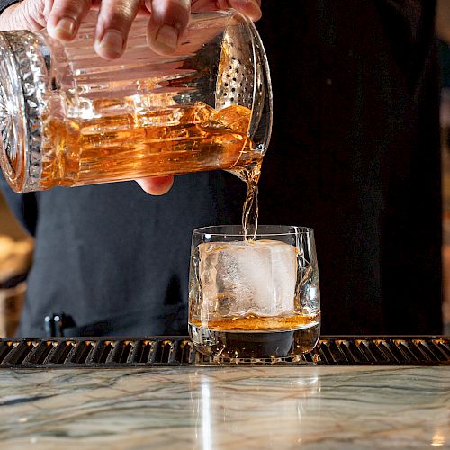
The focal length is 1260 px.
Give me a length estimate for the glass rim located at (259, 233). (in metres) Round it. ~0.08 m
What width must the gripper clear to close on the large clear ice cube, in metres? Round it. ~0.06 m
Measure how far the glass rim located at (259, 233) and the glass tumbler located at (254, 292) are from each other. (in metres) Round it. ~0.08 m
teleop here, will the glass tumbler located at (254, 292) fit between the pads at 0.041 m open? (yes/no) No
